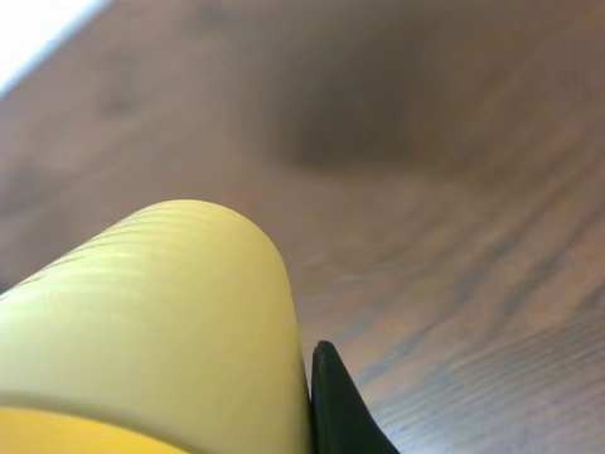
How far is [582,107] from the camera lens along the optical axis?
208 millimetres

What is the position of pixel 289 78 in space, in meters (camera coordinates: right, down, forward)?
(-0.009, -0.098, 0.269)

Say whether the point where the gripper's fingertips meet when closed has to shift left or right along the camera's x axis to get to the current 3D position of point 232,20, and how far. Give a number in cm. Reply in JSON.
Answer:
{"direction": "left", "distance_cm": 4.9}

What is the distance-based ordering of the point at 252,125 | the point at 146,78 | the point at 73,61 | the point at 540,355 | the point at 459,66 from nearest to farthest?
the point at 540,355 < the point at 459,66 < the point at 252,125 < the point at 146,78 < the point at 73,61

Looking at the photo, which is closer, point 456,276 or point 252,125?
point 456,276

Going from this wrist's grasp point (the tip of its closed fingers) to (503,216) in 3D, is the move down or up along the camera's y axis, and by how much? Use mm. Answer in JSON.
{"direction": "up", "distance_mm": 40}

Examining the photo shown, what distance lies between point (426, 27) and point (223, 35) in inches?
5.55

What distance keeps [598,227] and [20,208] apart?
0.42 meters

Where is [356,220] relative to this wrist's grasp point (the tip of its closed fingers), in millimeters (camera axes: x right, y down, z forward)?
(33, -39, 149)

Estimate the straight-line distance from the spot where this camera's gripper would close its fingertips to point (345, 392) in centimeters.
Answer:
2.8

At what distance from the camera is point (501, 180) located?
21.8cm

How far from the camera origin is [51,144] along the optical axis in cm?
34.4

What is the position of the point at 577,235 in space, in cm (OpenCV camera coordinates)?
(13.7, 0.4, 20.3)

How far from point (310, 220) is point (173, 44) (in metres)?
0.18

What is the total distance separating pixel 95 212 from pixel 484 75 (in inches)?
11.35

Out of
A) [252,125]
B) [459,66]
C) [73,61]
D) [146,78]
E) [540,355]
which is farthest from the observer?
[73,61]

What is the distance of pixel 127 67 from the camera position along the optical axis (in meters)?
0.32

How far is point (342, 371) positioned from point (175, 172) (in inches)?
9.79

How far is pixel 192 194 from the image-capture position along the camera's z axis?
28.6cm

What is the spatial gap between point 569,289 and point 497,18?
0.496 ft

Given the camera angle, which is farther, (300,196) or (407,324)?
(300,196)

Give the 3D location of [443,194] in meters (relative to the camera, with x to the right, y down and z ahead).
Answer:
(0.078, -0.018, 0.228)

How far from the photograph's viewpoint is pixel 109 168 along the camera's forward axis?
12.51 inches

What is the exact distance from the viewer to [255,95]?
10.90 inches

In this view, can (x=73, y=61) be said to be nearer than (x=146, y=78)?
No

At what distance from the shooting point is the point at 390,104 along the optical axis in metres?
0.24

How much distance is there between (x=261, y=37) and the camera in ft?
0.92
